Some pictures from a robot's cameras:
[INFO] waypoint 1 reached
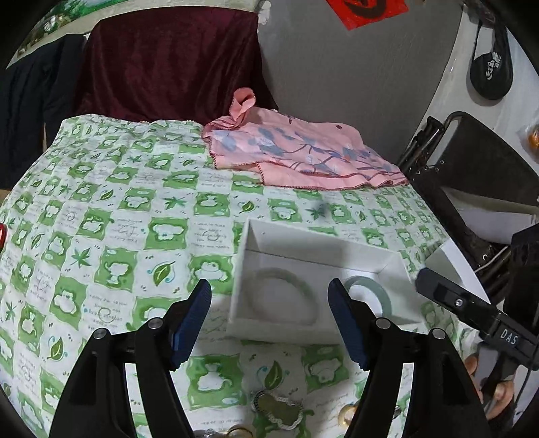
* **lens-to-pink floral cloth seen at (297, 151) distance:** 38.1 centimeters
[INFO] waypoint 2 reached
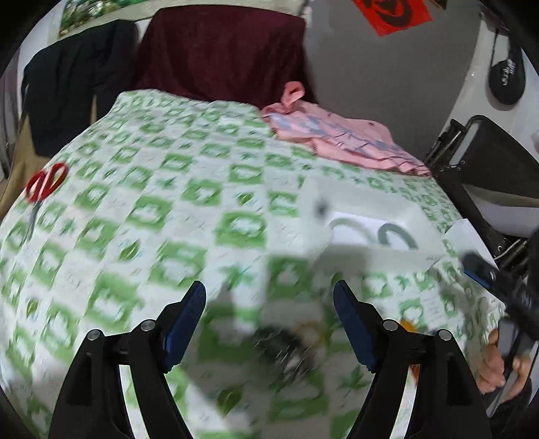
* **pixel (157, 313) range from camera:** 12.3 centimeters
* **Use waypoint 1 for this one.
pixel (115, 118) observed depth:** 32.2 centimeters
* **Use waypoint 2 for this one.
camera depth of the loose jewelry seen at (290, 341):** 13.6 centimeters
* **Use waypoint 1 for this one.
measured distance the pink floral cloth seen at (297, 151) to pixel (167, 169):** 24.0 centimeters
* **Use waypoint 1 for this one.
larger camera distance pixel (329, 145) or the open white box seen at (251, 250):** pixel (329, 145)
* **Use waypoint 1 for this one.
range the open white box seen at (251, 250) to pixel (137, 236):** 12.1 centimeters
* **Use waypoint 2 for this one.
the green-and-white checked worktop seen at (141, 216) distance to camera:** 17.4 centimeters
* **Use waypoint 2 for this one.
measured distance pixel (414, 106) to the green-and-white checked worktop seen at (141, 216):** 97.6 centimeters
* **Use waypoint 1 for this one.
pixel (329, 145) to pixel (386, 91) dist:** 41.8 centimeters
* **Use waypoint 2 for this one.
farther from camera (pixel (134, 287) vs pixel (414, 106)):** pixel (414, 106)
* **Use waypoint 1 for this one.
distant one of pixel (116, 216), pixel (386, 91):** pixel (386, 91)
